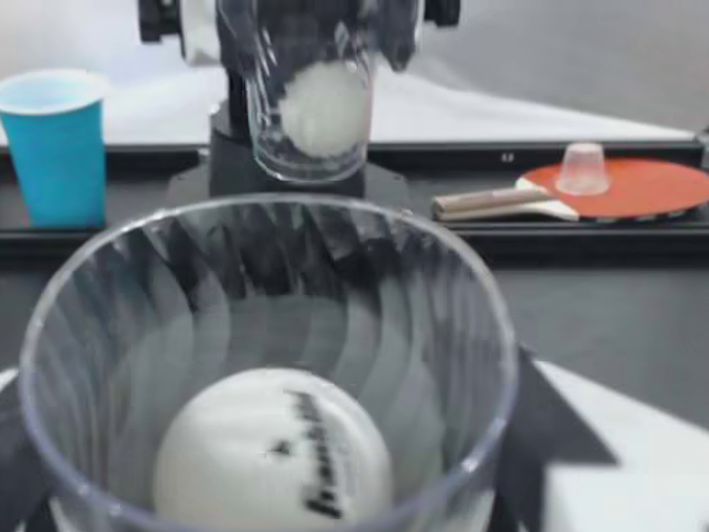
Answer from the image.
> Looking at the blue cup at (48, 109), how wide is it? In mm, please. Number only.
73
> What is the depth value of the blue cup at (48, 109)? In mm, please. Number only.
671
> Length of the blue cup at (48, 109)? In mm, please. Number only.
128
